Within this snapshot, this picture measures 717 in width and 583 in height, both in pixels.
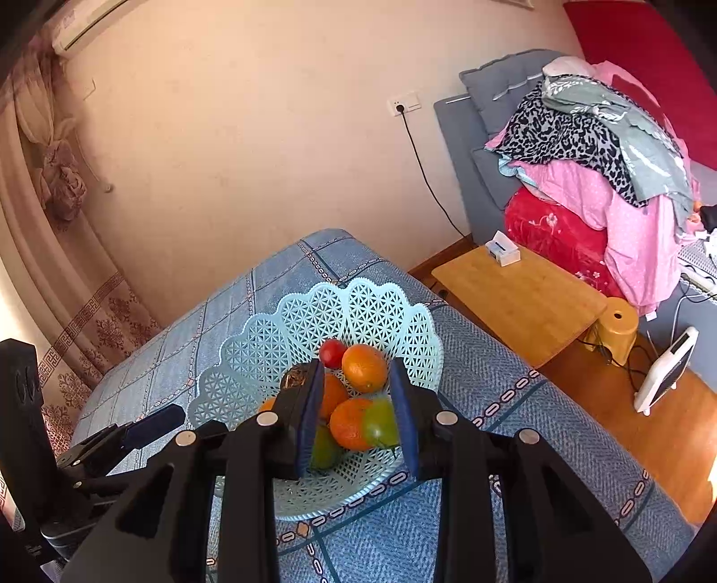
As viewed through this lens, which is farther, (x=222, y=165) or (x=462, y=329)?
(x=222, y=165)

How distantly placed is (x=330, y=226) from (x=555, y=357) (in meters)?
1.112

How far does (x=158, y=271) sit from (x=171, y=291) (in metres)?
0.116

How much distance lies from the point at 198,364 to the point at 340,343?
25.7 cm

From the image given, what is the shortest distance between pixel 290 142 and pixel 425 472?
4.047ft

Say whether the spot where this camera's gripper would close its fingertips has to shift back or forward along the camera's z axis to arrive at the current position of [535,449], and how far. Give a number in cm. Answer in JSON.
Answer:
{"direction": "back", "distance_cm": 7.3}

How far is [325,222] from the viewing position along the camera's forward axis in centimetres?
123.9

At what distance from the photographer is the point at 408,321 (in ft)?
0.698

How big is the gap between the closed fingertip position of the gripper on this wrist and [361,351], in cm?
8.4

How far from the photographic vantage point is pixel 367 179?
1218 millimetres

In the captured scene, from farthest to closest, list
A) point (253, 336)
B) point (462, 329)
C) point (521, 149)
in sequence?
1. point (521, 149)
2. point (253, 336)
3. point (462, 329)

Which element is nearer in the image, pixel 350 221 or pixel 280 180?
pixel 280 180

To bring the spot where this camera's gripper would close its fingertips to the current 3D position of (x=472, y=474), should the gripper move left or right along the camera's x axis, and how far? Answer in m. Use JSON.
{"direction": "right", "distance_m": 0.027}

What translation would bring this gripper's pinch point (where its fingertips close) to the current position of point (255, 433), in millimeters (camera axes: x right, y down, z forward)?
(-30, 4, -59)

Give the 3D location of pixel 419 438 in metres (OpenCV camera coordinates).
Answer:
(0.018, 0.041, 0.070)

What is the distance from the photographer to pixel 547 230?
94.6 cm

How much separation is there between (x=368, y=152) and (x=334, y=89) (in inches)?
13.62

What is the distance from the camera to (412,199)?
4.399ft

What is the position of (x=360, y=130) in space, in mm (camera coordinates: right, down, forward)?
(22, -759, 1102)

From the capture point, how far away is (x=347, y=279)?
371 mm

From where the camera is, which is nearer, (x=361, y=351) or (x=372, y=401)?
(x=372, y=401)

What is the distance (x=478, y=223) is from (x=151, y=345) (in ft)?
5.172

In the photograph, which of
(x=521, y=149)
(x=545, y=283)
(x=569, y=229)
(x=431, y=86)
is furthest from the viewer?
(x=431, y=86)

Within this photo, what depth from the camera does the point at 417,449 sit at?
2.65 inches

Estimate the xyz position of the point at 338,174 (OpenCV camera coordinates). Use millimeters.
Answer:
(-77, -550, 1164)

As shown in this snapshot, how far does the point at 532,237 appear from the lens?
1.036m

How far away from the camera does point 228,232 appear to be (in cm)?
109.6
